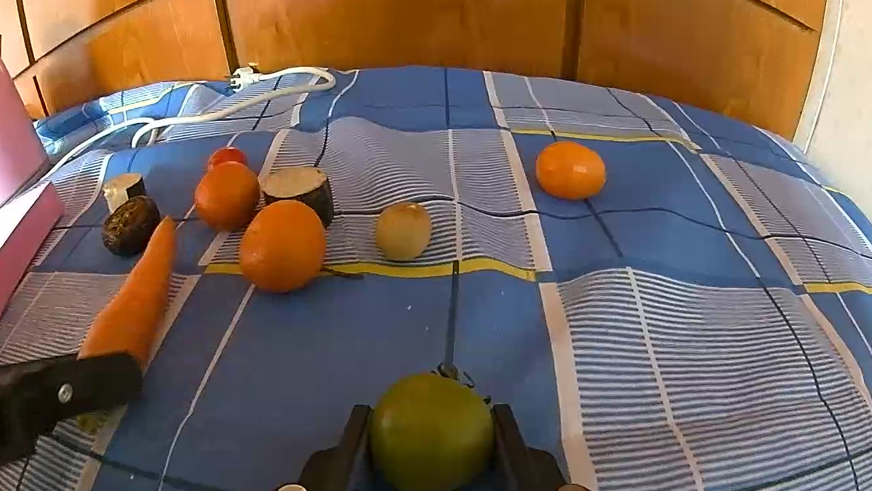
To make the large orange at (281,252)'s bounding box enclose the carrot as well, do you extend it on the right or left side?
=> left
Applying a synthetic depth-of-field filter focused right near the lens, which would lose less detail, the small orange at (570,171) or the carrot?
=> the carrot
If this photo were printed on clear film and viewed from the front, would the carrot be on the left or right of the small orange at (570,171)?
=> left
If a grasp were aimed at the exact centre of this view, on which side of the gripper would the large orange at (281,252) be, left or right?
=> left
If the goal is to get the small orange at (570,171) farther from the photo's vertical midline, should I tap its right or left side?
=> left
